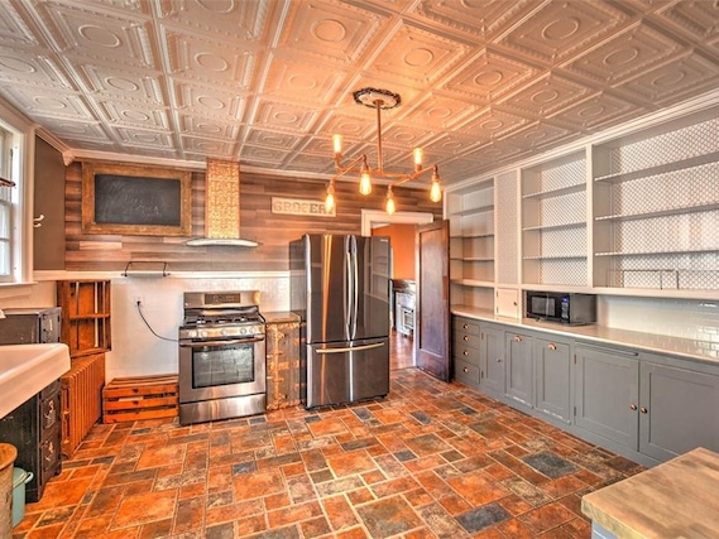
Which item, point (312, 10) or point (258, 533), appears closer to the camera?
point (312, 10)

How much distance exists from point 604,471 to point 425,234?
324 centimetres

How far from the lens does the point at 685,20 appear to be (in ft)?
5.91

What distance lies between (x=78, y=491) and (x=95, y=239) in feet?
8.40

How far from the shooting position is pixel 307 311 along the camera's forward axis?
3956mm

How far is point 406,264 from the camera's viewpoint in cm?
884

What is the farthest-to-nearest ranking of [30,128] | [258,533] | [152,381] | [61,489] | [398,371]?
1. [398,371]
2. [152,381]
3. [30,128]
4. [61,489]
5. [258,533]

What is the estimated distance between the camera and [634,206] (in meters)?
3.35

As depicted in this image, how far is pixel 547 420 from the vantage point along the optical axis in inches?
136

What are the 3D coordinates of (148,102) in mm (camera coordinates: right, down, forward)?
(-1559, -1239, 2813)

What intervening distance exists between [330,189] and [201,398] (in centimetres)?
248

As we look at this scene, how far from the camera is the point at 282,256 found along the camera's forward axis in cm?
476

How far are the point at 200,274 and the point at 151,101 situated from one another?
2.11 m

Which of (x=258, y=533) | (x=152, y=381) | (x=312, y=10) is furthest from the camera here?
(x=152, y=381)

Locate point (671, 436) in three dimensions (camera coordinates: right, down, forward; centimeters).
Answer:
(220, 118, 252)

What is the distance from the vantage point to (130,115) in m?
3.05

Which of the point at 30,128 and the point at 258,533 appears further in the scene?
the point at 30,128

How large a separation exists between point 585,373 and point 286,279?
342 cm

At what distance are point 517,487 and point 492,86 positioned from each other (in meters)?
2.72

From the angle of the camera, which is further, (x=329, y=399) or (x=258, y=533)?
(x=329, y=399)

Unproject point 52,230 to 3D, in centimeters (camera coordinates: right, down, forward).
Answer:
(-293, -38, 367)

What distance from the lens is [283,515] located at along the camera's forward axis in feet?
7.37

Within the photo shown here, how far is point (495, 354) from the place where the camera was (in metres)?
4.11
